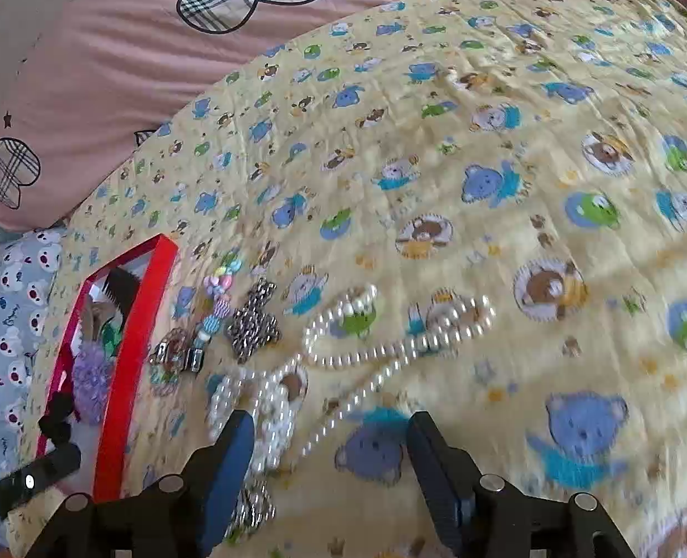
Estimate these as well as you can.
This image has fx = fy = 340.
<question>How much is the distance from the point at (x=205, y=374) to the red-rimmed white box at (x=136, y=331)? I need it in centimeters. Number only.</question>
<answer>11.7</answer>
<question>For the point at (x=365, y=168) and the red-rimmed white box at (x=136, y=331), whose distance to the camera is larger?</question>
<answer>red-rimmed white box at (x=136, y=331)</answer>
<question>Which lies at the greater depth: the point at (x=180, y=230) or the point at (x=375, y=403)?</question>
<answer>point at (x=180, y=230)</answer>
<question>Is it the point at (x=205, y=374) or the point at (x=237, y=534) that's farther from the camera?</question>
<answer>point at (x=205, y=374)</answer>
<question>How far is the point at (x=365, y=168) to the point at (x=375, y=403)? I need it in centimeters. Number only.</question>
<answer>16.9</answer>
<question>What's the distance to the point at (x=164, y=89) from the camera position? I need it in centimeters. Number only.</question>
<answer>42.6</answer>
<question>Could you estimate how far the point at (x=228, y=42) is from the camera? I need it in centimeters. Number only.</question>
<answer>39.1</answer>
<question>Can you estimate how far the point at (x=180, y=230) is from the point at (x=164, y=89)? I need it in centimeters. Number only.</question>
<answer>26.6</answer>
